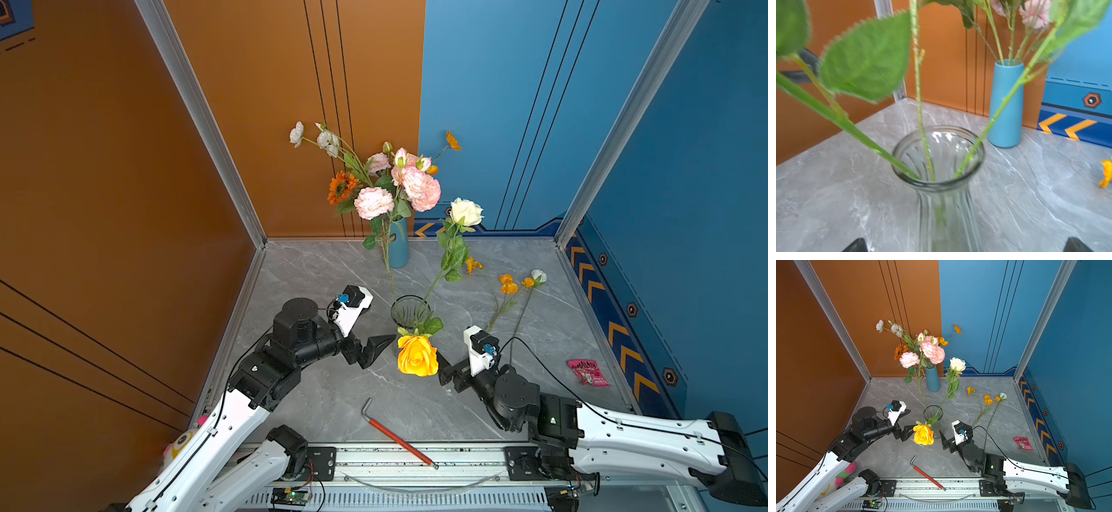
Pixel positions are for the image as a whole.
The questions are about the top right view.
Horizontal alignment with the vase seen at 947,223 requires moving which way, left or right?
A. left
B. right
A
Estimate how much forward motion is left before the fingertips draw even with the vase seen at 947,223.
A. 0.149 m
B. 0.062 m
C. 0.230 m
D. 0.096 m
D
